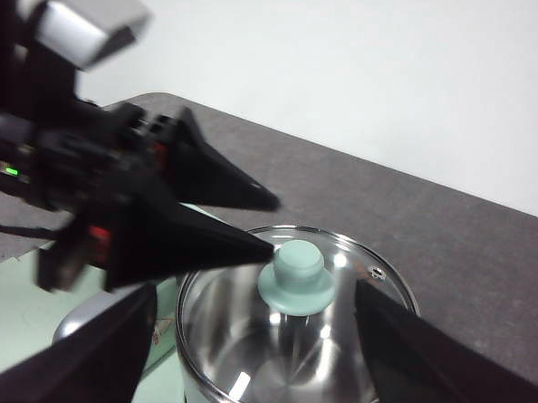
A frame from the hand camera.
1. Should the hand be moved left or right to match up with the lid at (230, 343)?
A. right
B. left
B.
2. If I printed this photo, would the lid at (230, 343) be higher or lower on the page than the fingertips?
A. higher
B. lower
B.
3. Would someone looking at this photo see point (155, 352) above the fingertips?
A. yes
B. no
B.
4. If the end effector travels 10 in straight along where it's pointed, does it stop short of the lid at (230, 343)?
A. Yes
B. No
B.
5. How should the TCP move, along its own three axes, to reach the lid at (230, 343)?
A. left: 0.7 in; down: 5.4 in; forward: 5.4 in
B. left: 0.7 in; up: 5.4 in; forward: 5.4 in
A.
